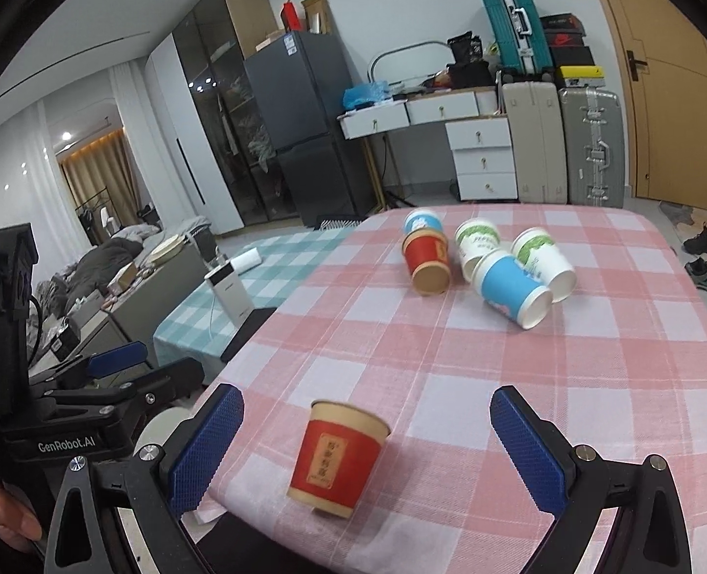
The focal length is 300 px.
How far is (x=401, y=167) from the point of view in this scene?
86.75 inches

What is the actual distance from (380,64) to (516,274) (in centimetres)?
213.9

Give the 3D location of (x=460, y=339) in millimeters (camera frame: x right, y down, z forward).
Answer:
(125, 61, 331)

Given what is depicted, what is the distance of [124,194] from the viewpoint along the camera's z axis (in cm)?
345.1

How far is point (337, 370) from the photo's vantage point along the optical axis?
13.84 inches

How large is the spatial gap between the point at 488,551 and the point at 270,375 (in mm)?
328

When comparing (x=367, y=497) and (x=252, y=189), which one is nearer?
(x=367, y=497)

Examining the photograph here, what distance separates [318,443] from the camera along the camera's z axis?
0.661 feet

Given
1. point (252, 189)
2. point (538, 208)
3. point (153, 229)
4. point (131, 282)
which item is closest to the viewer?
point (538, 208)

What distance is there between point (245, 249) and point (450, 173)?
63.30 inches

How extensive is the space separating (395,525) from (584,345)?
268 mm

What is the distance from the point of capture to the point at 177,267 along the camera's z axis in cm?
102.9

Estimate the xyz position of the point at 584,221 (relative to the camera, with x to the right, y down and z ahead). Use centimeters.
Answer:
(45.9, -14.1, 46.0)

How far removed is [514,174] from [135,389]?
1.79 meters

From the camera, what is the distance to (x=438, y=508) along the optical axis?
18.4 cm

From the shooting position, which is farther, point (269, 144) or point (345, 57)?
point (269, 144)

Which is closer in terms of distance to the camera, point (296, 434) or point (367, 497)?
point (367, 497)

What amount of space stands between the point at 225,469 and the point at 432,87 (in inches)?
78.97

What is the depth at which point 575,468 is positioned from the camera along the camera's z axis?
54 mm

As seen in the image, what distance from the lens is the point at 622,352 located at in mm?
224

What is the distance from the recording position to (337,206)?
211.3 cm

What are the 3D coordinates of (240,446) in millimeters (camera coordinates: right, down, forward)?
(-131, 178, 290)

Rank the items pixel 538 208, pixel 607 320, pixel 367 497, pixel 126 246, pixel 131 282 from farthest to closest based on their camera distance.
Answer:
pixel 126 246
pixel 131 282
pixel 538 208
pixel 607 320
pixel 367 497
